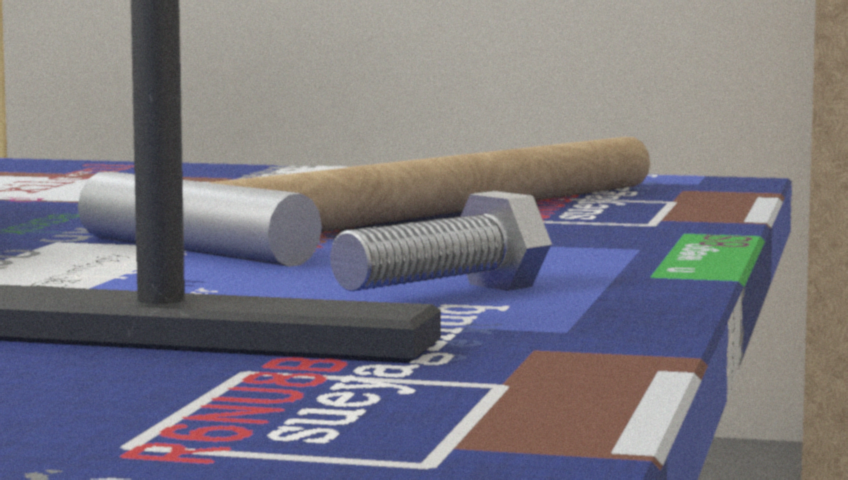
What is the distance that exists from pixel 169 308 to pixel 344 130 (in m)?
2.541

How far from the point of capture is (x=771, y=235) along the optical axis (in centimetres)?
80.5

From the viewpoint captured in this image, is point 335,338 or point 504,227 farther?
point 504,227

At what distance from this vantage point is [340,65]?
10.009ft

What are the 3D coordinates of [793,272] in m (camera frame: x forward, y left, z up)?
(2.938, -0.577, -0.051)

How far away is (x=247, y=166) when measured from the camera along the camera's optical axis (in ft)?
3.380

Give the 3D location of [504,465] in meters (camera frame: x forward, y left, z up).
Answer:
(0.409, -0.018, -0.049)

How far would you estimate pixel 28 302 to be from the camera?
54.2cm

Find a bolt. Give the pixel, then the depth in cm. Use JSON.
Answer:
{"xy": [450, 247], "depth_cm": 61.1}

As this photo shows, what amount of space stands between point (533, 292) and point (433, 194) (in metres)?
0.179

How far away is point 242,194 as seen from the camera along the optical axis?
69.1 cm

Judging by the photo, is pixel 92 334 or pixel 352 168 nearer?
pixel 92 334

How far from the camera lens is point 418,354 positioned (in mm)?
517

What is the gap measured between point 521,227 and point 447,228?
26mm

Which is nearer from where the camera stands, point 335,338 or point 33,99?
point 335,338

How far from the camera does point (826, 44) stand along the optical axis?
259.3cm

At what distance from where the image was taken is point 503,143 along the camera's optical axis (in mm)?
3010

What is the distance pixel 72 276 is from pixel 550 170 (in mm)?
272
